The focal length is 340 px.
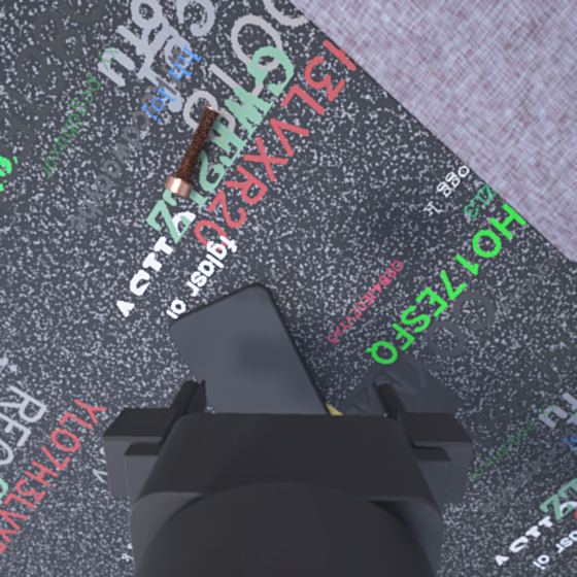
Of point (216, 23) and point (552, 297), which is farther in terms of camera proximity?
point (552, 297)

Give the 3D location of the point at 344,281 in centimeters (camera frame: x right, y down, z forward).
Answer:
(3.8, -0.5, 23.2)

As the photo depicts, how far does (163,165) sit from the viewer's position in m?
0.212

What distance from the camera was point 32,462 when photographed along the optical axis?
27.5cm

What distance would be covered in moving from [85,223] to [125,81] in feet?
0.293

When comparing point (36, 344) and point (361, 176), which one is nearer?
point (361, 176)

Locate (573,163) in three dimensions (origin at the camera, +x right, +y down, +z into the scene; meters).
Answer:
(0.770, -0.338, 0.925)

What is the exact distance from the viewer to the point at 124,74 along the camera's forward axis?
199 millimetres

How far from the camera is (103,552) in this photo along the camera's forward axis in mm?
302

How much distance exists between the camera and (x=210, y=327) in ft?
0.765

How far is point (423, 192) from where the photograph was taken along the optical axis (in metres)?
0.216

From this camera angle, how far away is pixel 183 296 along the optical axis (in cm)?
23.6

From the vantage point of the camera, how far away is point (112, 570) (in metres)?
0.307

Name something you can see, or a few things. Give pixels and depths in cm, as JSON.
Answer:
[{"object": "phone", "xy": [246, 355], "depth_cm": 23.9}, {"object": "bolt", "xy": [193, 156], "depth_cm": 20.1}]

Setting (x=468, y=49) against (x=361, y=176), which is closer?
(x=361, y=176)

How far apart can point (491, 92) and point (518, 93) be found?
69mm

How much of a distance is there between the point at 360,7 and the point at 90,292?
37.70 inches

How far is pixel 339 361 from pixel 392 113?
165 millimetres
